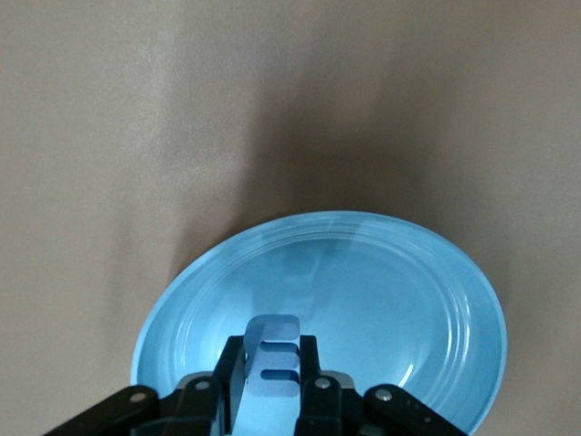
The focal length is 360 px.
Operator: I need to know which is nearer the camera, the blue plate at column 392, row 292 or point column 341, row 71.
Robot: Point column 341, row 71 is in front.
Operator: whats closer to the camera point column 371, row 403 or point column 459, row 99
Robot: Point column 371, row 403 is nearer the lens.
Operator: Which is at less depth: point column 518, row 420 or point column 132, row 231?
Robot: Point column 132, row 231 sits closer.
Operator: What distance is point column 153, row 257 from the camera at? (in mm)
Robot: Depth: 181 mm.
